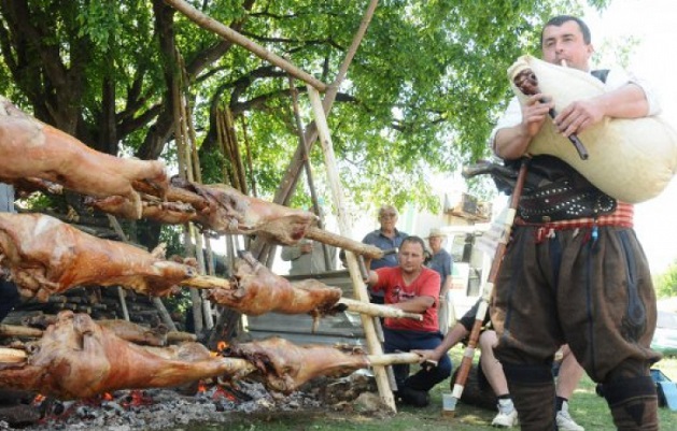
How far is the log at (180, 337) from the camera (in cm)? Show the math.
Opposite edges: (166, 337), (196, 336)
Actual size ≈ 21.8 cm
Size in the image = √((196 − 166)² + (337 − 336)²) = 30 px
Focal length ≈ 750 px
Distance = focal length × actual size / size in the image = 750 × 21.8 / 30 = 545.0 cm
